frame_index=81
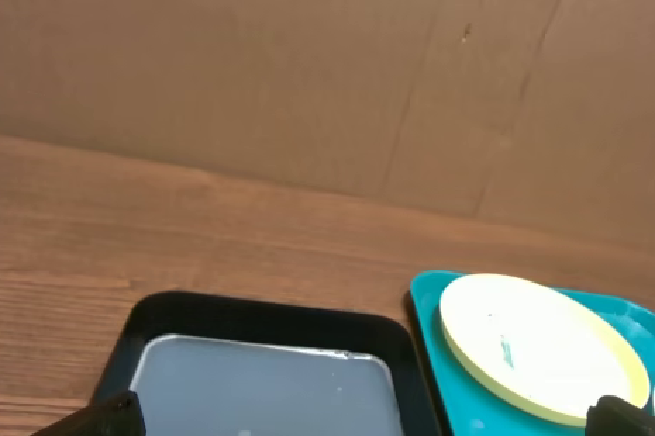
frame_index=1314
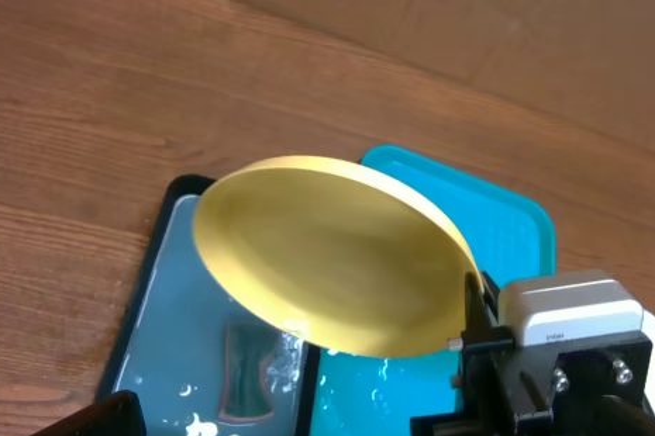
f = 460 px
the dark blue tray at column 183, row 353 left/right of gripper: left
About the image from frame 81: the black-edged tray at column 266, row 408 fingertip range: 8.2 inches
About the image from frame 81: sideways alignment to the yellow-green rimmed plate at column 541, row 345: 6.4 inches to the right
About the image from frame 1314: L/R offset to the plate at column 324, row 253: 1.0 inches to the left
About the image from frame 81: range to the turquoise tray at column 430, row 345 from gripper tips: 11.1 inches
